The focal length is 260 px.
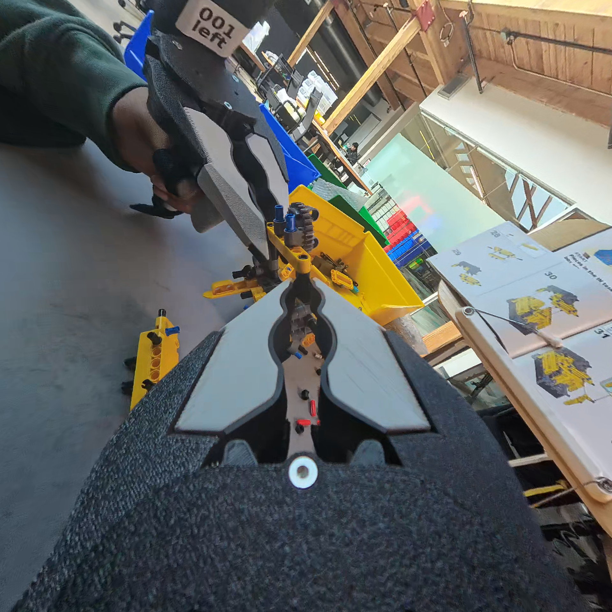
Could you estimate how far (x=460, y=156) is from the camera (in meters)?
4.543

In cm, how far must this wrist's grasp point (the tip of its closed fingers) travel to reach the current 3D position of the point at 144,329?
12.6

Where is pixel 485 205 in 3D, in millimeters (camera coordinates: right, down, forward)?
(2903, -1634, 4158)

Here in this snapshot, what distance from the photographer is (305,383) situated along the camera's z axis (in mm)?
280

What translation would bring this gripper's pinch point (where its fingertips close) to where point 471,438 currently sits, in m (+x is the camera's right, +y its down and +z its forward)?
(0.040, 0.046, -0.091)

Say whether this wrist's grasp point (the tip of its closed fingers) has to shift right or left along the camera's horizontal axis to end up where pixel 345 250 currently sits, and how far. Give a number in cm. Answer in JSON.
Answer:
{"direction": "right", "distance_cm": 9.1}

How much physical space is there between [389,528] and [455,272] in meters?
0.393

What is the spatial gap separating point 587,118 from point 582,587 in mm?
4773

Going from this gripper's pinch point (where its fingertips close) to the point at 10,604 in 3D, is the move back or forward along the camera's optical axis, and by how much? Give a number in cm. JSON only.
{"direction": "back", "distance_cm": 6.1}

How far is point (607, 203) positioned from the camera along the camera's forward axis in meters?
2.938

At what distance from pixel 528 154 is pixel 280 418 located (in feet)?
16.988

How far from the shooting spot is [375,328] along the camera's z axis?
0.317 feet

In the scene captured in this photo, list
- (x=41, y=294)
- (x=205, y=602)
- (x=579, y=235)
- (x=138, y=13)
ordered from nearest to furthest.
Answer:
(x=205, y=602)
(x=41, y=294)
(x=579, y=235)
(x=138, y=13)

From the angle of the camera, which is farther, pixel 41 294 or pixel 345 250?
pixel 345 250

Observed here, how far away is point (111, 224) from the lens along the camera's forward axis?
0.723 ft

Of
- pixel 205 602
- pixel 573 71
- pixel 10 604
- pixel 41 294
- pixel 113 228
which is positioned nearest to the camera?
pixel 205 602

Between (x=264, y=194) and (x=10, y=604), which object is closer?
(x=10, y=604)

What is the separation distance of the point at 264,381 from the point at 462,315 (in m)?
0.336

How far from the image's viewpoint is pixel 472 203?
4249 mm

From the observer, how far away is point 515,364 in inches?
11.30

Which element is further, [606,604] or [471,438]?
[606,604]

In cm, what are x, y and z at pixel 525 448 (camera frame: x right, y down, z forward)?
(152.5, 99.3, 178.4)

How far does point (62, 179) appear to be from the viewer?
212mm

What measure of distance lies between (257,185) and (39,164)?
0.180 m

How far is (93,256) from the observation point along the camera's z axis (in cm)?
19.2

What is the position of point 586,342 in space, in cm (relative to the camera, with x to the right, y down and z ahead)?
(30.9, 4.0, 28.2)

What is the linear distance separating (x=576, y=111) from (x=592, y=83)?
28.0 centimetres
